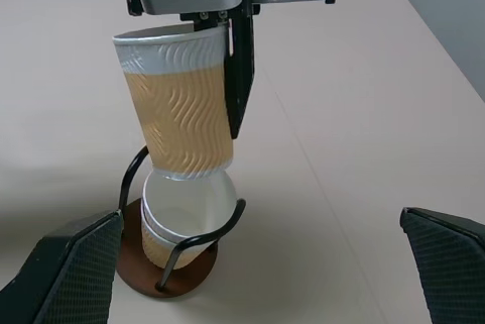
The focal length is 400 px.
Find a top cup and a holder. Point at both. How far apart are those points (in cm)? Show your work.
Top cup: at (172, 64), depth: about 21.2 cm
Holder: at (135, 268), depth: about 36.4 cm
Gap across the image: about 15.3 cm
Depth gap = 36.4 - 21.2 = 15.2 cm
Straight-line distance = sqrt(gap across the image^2 + depth gap^2) = sqrt(15.3^2 + 15.2^2) = 21.6 cm
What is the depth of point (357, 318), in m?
0.408
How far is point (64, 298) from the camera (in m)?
0.068
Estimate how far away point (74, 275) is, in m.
0.072
